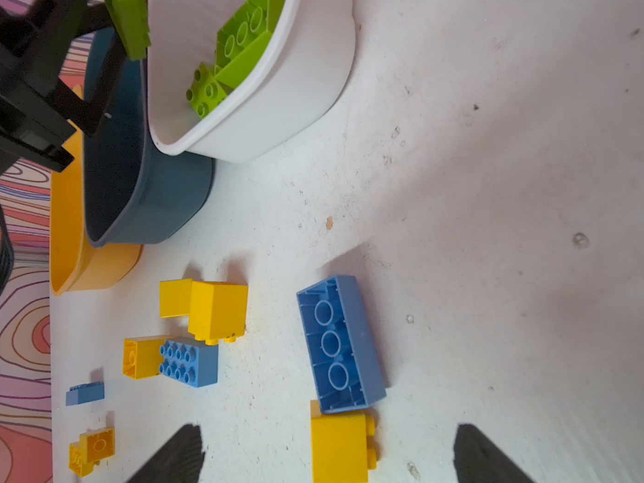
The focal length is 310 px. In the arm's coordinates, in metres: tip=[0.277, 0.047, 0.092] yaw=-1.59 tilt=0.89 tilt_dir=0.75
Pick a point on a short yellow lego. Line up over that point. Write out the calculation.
Short yellow lego: at (340, 449)
Spot straight below the gripper: (424, 389)
Error right in the picture: about -0.037 m
Error up in the picture: about -0.030 m
Picture right, in the arm's axes = (cos(yaw), sin(yaw)) = (cos(-1.59), sin(-1.59)) = (-0.019, -1.000)
Picture up, in the arm's axes = (-sin(yaw), cos(yaw)) = (1.000, -0.019)
Move = error right * picture right + error up * picture up = -0.037 * (-0.019, -1.000) + (-0.030) * (1.000, -0.019) = (-0.029, 0.038) m
New position = tip + move = (0.277, 0.047) + (-0.029, 0.038) = (0.248, 0.085) m
Length of the move = sqrt((-0.029)^2 + 0.038^2) = 0.048 m
Already lined up (within 0.02 m)? 0.048 >= 0.02, so no
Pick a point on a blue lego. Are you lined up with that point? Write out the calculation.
Blue lego: at (340, 343)
Spot straight below the gripper: (424, 389)
Error right in the picture: about -0.035 m
Error up in the picture: about 0.020 m
Picture right, in the arm's axes = (cos(yaw), sin(yaw)) = (cos(-1.59), sin(-1.59)) = (-0.019, -1.000)
Picture up, in the arm's axes = (-sin(yaw), cos(yaw)) = (1.000, -0.019)
Move = error right * picture right + error up * picture up = -0.035 * (-0.019, -1.000) + 0.020 * (1.000, -0.019) = (0.021, 0.035) m
New position = tip + move = (0.277, 0.047) + (0.021, 0.035) = (0.298, 0.082) m
Length of the move = sqrt(0.021^2 + 0.035^2) = 0.041 m
Lined up (within 0.02 m)? 0.041 >= 0.02, so no
